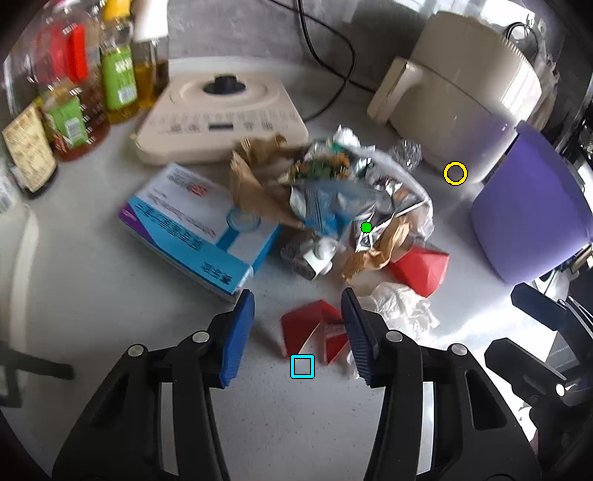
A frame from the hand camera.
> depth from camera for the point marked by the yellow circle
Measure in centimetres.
Estimated at 28.1 centimetres.
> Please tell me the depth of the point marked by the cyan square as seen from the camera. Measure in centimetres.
I'd say 12.2 centimetres.
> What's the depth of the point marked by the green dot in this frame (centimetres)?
Around 10.8 centimetres.
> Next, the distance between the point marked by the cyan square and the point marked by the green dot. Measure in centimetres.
That's roughly 8.9 centimetres.
